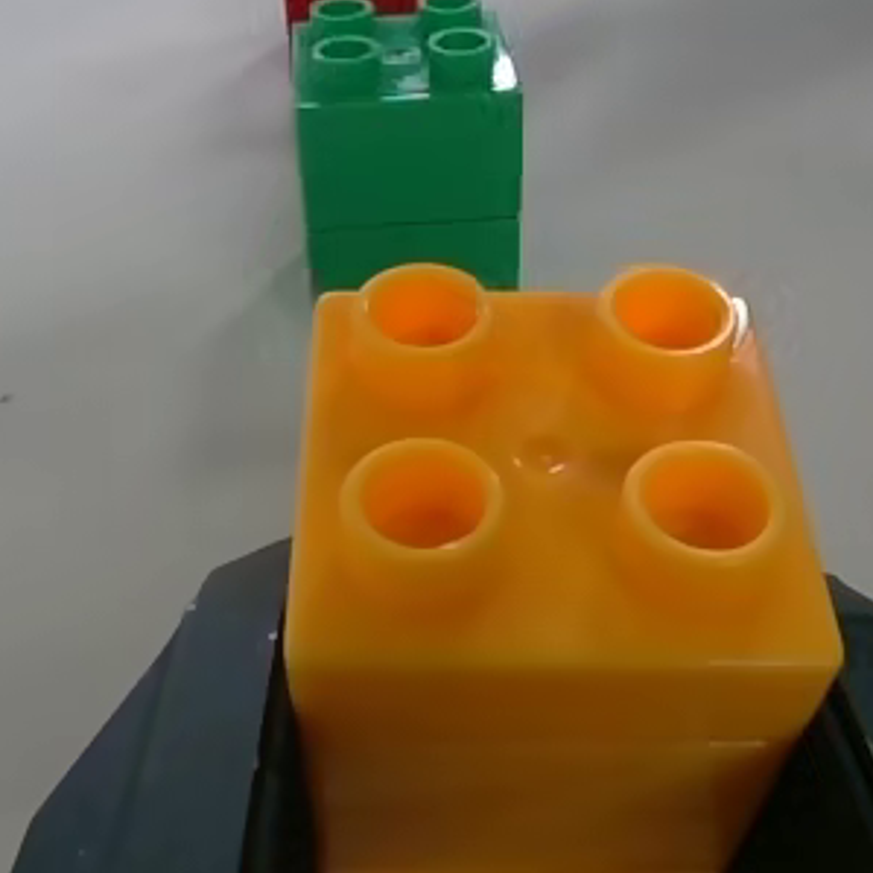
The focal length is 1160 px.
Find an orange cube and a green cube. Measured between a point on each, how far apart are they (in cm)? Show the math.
Orange cube: pixel (562, 632), depth ≈ 6.8 cm
Green cube: pixel (407, 100), depth ≈ 16.6 cm
Offset across the image ≈ 6.7 cm
Depth offset = 16.6 - 6.8 = 9.8 cm
Distance = sqrt(offset across the image^2 + depth offset^2) = sqrt(6.7^2 + 9.8^2) = 11.9 cm
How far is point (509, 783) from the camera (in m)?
0.076
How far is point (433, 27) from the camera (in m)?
0.177
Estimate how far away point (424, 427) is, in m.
0.080
